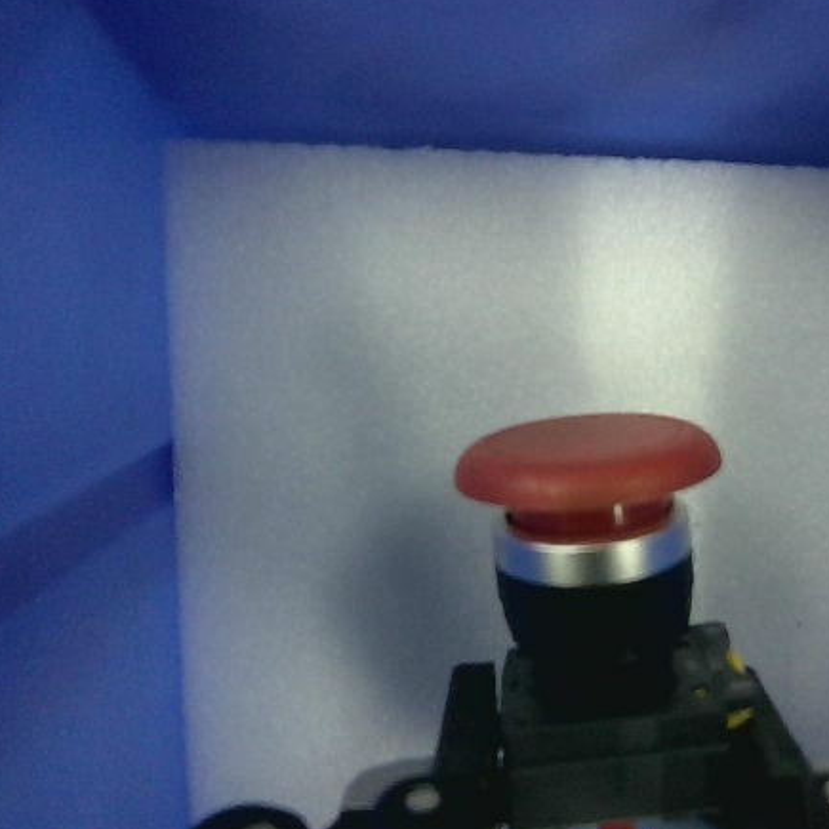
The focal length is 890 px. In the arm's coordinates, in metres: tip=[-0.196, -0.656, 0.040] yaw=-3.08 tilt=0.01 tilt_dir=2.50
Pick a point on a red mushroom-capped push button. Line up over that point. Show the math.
Red mushroom-capped push button: at (570, 477)
Spot straight below the gripper: (604, 719)
Gap right in the image ≈ -0.007 m
Gap up in the image ≈ 0.050 m
Image right, in the arm's axes = (cos(yaw), sin(yaw)) = (cos(-3.08), sin(-3.08)) = (-0.998, -0.062)
Image up, in the arm's axes = (-sin(yaw), cos(yaw)) = (0.062, -0.998)
Move = gap right * image right + gap up * image up = -0.007 * (-0.998, -0.062) + 0.050 * (0.062, -0.998) = (0.010, -0.049) m
Target = tip + move = (-0.196, -0.656) + (0.010, -0.049) = (-0.186, -0.705) m
Distance to move = sqrt(0.010^2 + (-0.049)^2) = 0.050 m
Already lined up (within 0.02 m)? 0.050 >= 0.02, so no
